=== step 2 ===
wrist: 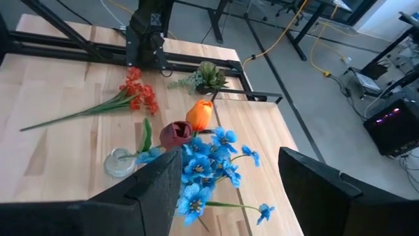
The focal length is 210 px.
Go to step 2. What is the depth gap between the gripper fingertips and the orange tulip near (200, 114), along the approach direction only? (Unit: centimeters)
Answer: About 16.7 cm.
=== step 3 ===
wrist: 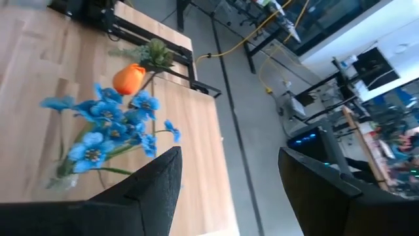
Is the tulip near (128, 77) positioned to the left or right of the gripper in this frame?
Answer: Left.
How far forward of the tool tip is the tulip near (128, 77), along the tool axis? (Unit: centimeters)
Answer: About 17.4 cm.
